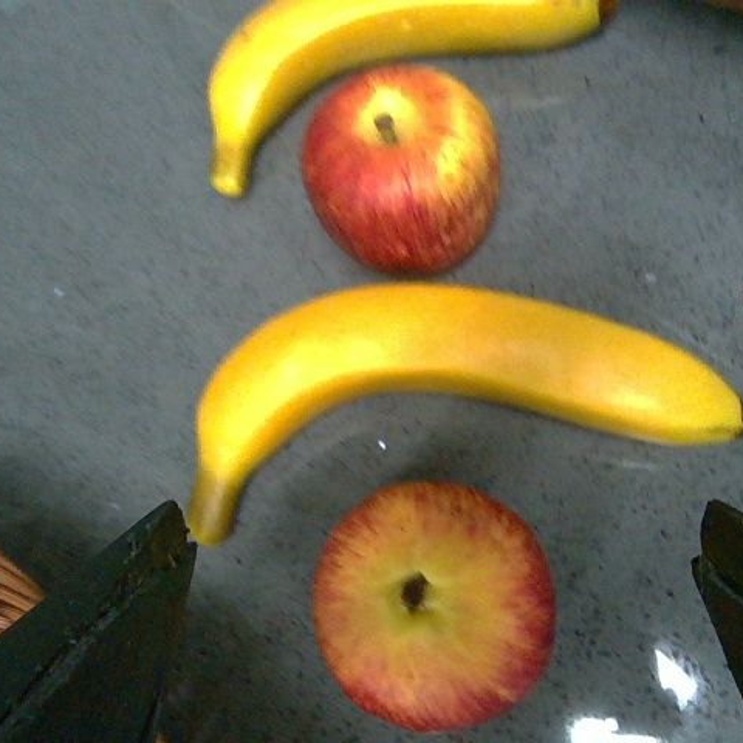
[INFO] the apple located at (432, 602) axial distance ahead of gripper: 3 cm
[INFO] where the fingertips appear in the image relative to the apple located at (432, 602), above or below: above
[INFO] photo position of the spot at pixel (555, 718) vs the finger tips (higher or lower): lower
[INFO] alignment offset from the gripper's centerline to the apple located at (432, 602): right by 1 cm, down by 6 cm
